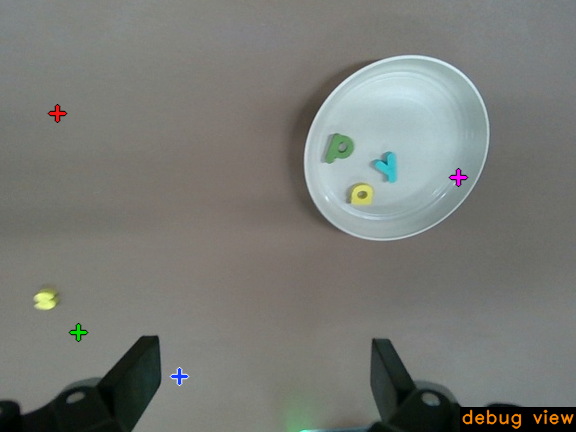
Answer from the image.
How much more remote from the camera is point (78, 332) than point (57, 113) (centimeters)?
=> ~12 cm
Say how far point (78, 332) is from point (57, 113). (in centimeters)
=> ~28 cm
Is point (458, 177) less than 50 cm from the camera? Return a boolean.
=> true
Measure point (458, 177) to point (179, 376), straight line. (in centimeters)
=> ~46 cm
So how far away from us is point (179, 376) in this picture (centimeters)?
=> ~52 cm
